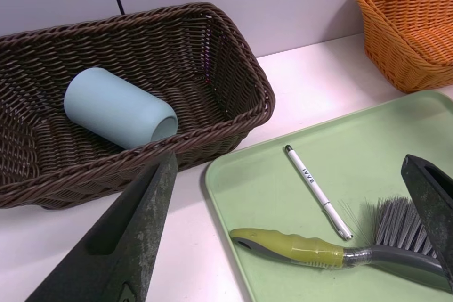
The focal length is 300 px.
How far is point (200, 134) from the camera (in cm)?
28.1
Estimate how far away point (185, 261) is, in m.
0.317
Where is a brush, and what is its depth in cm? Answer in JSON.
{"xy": [400, 252], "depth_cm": 29.5}
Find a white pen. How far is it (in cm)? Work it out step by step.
Pixel: (339, 225)
Opposite edges: (285, 147), (349, 238)
Size in pixels = √((349 − 285)² + (238 − 147)²) = 111 px
Physical size ≈ 13.6 cm
Depth = focal length × physical size ÷ size in pixels = 300 × 13.6 ÷ 111 = 36.8 cm
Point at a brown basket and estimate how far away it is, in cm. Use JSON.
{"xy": [440, 41], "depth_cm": 52.7}
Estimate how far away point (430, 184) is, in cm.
10.1
